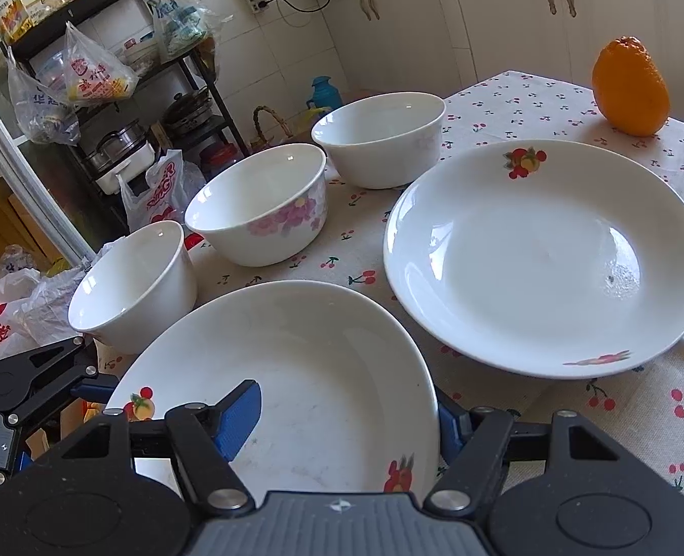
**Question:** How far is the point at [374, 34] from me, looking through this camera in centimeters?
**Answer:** In this image, the depth of the point at [374, 34] is roughly 138.4 cm.

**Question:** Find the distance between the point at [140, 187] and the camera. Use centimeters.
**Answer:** The point at [140, 187] lies at roughly 119.5 cm from the camera.

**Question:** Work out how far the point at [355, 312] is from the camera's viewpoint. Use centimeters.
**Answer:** In camera coordinates, the point at [355, 312] has a depth of 16.1 cm.

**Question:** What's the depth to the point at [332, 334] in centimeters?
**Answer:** The scene depth at the point at [332, 334] is 16.8 cm.

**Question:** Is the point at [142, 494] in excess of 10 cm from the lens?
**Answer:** no

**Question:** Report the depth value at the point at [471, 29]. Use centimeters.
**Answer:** The camera is separated from the point at [471, 29] by 99.2 cm.

